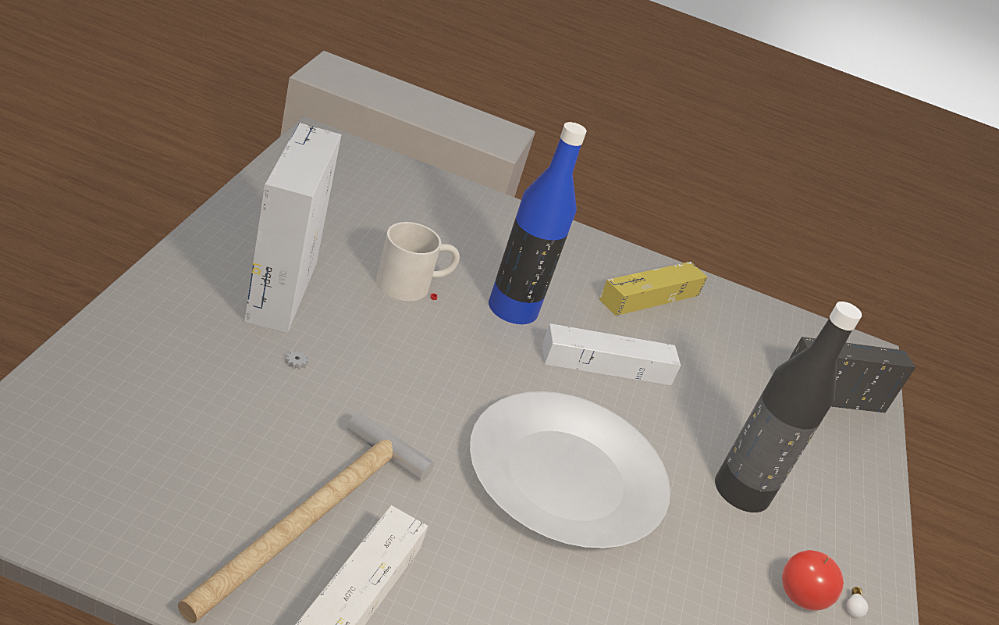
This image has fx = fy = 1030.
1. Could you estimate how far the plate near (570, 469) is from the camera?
I'd say 1.27m.
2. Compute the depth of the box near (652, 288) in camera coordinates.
Approximately 1.58m.
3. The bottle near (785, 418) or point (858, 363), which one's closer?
The bottle near (785, 418), by the look of it.
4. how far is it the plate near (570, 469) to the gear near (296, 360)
It's about 0.37m.
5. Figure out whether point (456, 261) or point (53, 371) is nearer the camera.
It's point (53, 371).
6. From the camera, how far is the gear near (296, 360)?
Somewhere near 1.29m.
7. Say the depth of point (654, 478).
I'd say 1.28m.
